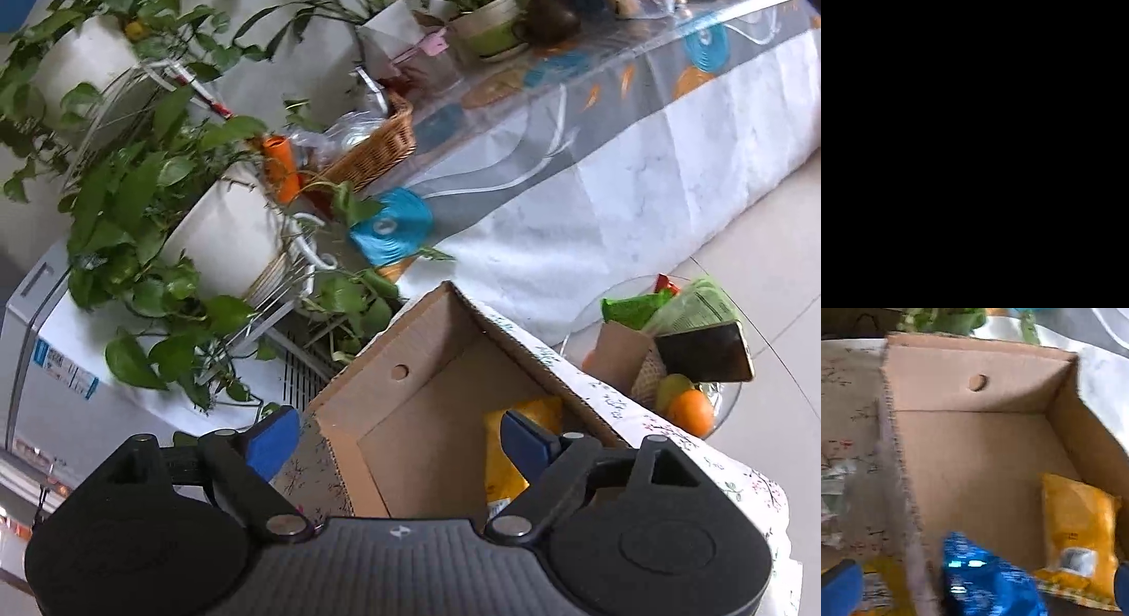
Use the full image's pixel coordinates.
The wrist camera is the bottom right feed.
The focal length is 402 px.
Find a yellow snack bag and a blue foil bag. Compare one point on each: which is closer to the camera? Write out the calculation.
Yellow snack bag: pixel (1080, 534), depth ≈ 26.9 cm
Blue foil bag: pixel (994, 603), depth ≈ 19.3 cm
Compare the depths: 19.3 < 26.9
Closer to the camera: blue foil bag
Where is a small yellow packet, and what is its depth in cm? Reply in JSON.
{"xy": [881, 614], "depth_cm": 22.6}
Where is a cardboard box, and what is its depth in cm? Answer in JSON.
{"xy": [994, 410], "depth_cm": 38.9}
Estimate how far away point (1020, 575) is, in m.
0.208
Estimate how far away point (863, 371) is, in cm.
40.5
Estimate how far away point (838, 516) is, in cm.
24.9
